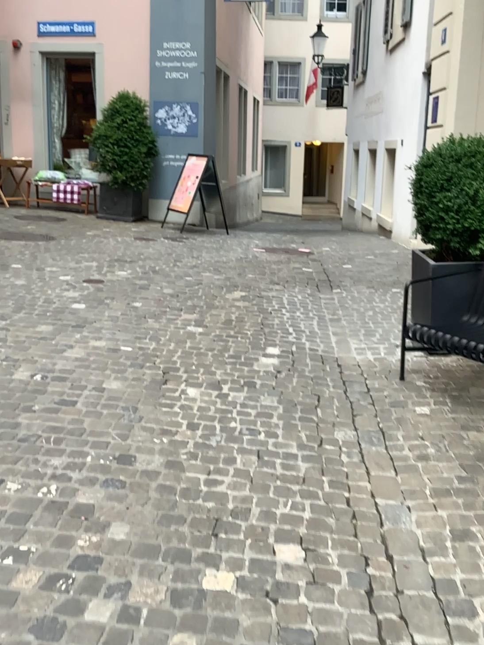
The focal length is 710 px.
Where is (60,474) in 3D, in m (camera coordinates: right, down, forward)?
(-0.72, 0.61, 2.90)

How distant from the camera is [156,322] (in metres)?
4.97

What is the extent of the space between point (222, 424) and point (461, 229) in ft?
6.73

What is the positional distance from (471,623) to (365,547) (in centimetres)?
48

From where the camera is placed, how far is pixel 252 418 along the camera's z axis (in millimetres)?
3620

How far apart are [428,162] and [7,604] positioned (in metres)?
3.55

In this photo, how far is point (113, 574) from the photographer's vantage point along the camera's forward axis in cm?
233

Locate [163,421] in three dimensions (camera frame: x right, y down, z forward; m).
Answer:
(-0.38, 0.48, 3.48)

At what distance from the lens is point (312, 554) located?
100 inches

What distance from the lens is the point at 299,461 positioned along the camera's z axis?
3.22m

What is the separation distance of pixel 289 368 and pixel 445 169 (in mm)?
1604

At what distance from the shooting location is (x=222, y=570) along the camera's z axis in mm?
2410

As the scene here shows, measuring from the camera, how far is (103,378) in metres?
3.92

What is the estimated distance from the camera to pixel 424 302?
4.51 meters

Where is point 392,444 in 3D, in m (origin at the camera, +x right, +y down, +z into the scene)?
(0.72, 0.58, 3.41)

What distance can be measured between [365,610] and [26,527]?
3.87 ft

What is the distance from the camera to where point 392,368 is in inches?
175
